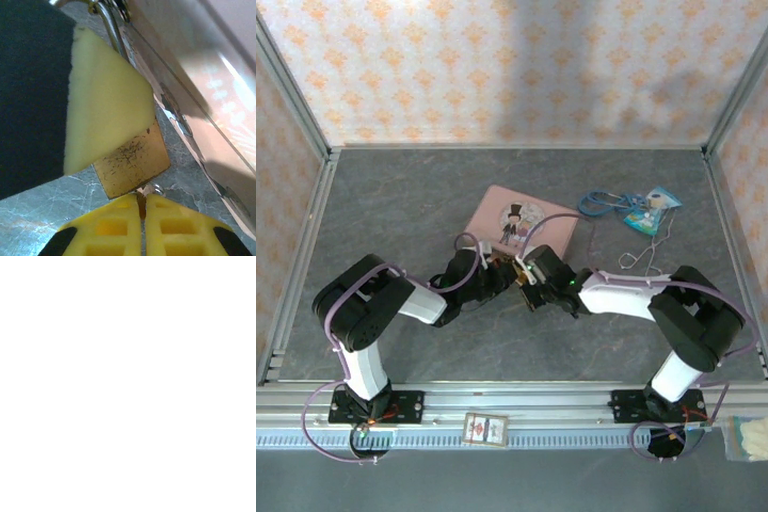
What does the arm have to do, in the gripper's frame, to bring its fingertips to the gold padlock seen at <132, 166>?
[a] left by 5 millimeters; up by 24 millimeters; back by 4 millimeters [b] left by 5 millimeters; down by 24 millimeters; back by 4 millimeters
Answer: a
